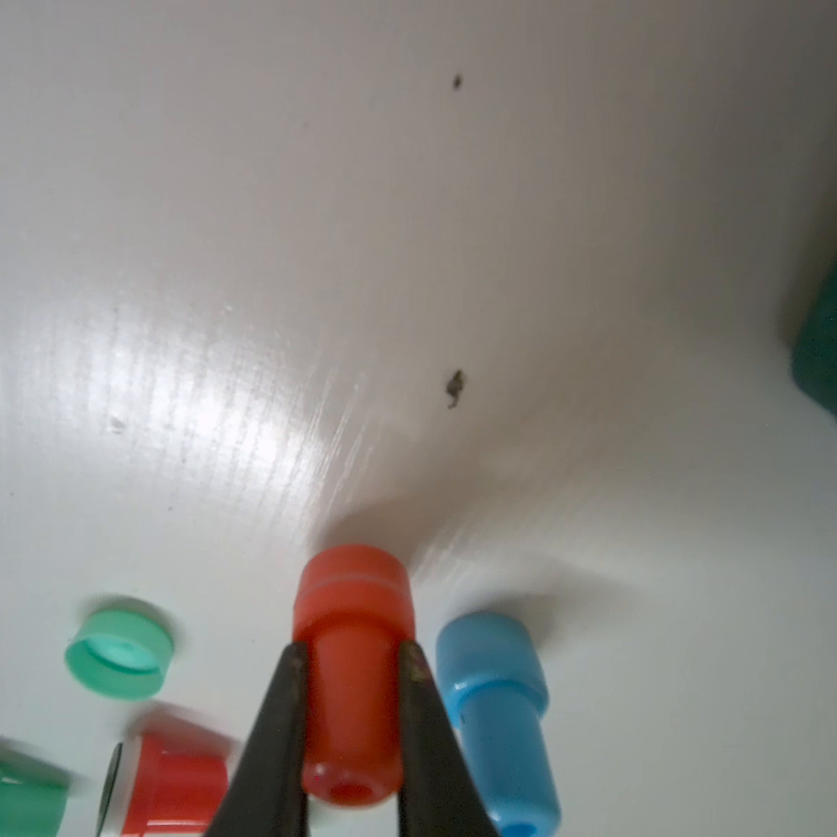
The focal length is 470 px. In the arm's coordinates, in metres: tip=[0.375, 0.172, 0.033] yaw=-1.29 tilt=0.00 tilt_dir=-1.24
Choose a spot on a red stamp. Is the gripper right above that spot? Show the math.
Red stamp: at (353, 590)
Where the gripper would land: (355, 678)
Gap right in the picture ≈ -0.001 m
Gap up in the picture ≈ 0.015 m
Picture right, in the arm's axes = (cos(yaw), sin(yaw)) = (cos(-1.29), sin(-1.29)) = (0.277, -0.961)
Picture up, in the arm's axes = (-sin(yaw), cos(yaw)) = (0.961, 0.277)
Move = gap right * picture right + gap up * picture up = -0.001 * (0.277, -0.961) + 0.015 * (0.961, 0.277) = (0.014, 0.005) m
Target = tip + move = (0.375, 0.172) + (0.014, 0.005) = (0.389, 0.177) m
Distance to move = sqrt(0.014^2 + 0.005^2) = 0.015 m
Lined up (within 0.02 m)? 0.015 < 0.02, so yes
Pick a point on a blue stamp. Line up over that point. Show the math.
Blue stamp: at (490, 674)
Where the gripper would land: (355, 678)
Gap right in the picture ≈ 0.032 m
Gap up in the picture ≈ -0.013 m
Picture right, in the arm's axes = (cos(yaw), sin(yaw)) = (cos(-1.29), sin(-1.29)) = (0.277, -0.961)
Picture up, in the arm's axes = (-sin(yaw), cos(yaw)) = (0.961, 0.277)
Move = gap right * picture right + gap up * picture up = 0.032 * (0.277, -0.961) + (-0.013) * (0.961, 0.277) = (-0.004, -0.034) m
Target = tip + move = (0.375, 0.172) + (-0.004, -0.034) = (0.371, 0.138) m
Distance to move = sqrt((-0.004)^2 + (-0.034)^2) = 0.034 m
Lined up before the move (within 0.02 m)? 0.034 >= 0.02, so no
